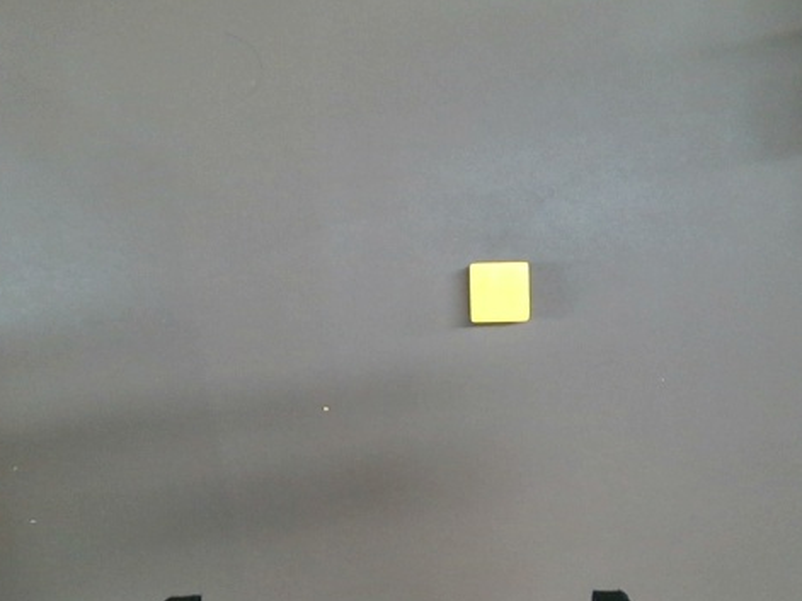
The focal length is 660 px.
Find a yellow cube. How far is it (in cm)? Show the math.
Pixel: (499, 281)
Opposite edges: (498, 263), (498, 322)
Apparent size = 322 - 263 = 59 px
Actual size: about 5.0 cm
Depth = focal length * actual size / apparent size = 660 * 5.0 / 59 = 55.9 cm
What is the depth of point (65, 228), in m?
0.603
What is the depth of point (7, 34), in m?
0.581
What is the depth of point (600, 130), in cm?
57.4
